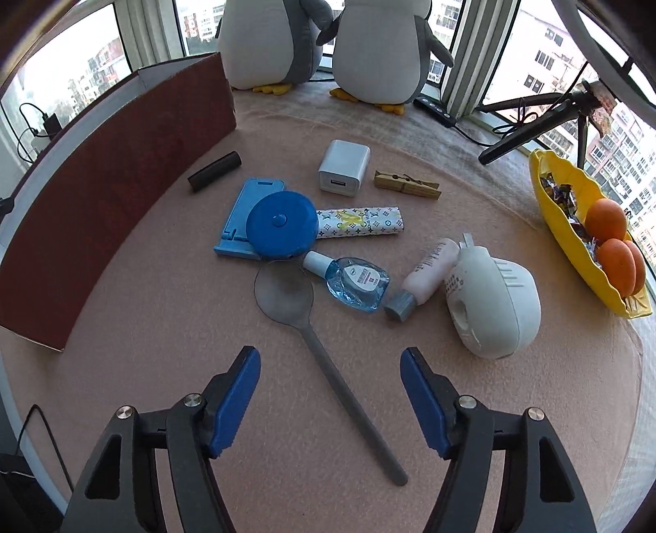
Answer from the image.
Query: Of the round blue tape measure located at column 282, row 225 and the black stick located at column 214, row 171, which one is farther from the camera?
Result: black stick
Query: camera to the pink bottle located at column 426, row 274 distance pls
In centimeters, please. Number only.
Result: 15.6
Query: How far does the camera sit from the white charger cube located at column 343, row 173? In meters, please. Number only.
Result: 0.184
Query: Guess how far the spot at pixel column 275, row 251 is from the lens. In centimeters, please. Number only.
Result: 16.0
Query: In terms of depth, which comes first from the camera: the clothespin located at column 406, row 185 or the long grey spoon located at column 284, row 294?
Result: long grey spoon
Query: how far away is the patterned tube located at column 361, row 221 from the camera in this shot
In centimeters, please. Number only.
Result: 17.9
